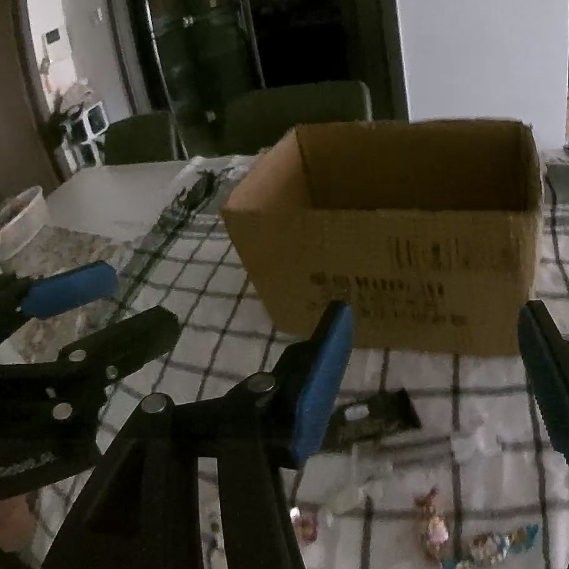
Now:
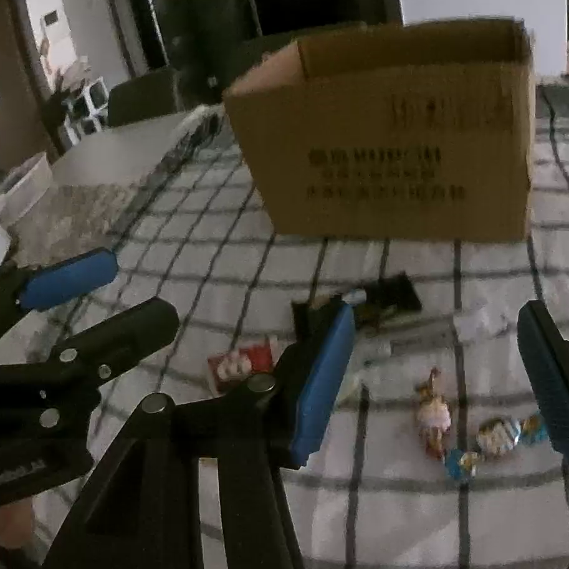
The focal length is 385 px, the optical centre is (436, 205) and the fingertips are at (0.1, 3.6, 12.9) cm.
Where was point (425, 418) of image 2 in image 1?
[425, 533]
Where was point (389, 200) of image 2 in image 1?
[390, 320]
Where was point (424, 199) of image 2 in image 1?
[425, 322]
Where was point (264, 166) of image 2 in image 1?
[263, 277]
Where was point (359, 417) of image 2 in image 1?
[364, 523]
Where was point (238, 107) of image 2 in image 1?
[234, 221]
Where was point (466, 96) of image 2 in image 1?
[472, 242]
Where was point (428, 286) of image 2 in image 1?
[427, 402]
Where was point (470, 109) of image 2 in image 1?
[476, 254]
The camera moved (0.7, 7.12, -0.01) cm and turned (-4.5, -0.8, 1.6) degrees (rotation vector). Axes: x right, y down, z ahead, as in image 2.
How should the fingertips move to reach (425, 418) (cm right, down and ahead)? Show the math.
In image 1: (425, 533)
Lens distortion: too large to triangulate
Depth by eye ≈ 19.1 cm
Right of the camera ≈ -0.6 cm
Down from the camera ≈ 11.9 cm
From the fingertips = (right, down, depth) - fingertips = (-0.6, 11.9, 19.1) - (0.1, 3.6, 12.9) = (-0.7, 8.3, 6.2) cm
If I closed now, would that point be between the fingertips? no
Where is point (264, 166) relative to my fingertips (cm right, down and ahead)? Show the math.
In image 1: (263, 277)
Lens distortion: too large to triangulate
Depth by eye ≈ 29.3 cm
Right of the camera ≈ -14.1 cm
Down from the camera ≈ -3.2 cm
From the fingertips = (right, down, depth) - fingertips = (-14.1, -3.2, 29.3) - (0.1, 3.6, 12.9) = (-14.2, -6.8, 16.4) cm
If I closed now, would that point be between the fingertips? no
